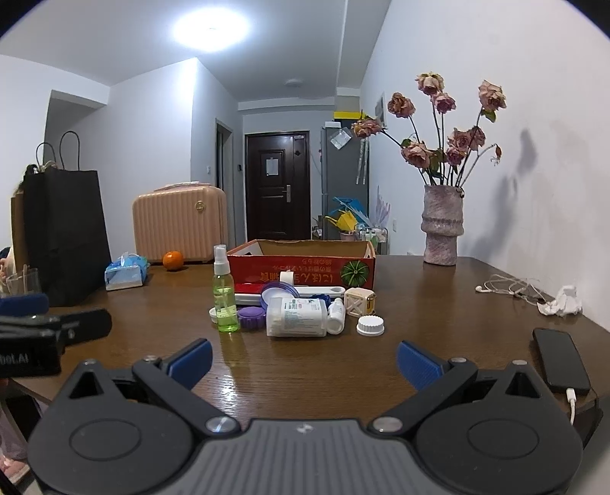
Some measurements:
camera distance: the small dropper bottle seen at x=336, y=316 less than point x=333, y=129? Yes
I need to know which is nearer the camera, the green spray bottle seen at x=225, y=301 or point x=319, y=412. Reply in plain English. Of the two, the green spray bottle seen at x=225, y=301 and point x=319, y=412, the one nearest the camera is point x=319, y=412.
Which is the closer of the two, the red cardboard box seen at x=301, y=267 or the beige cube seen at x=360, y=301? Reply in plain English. Comparing the red cardboard box seen at x=301, y=267 with the beige cube seen at x=360, y=301, the nearer to the camera is the beige cube.
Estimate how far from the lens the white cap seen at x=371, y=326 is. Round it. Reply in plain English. The z-distance from the camera to the white cap seen at x=371, y=326 is 39 cm.
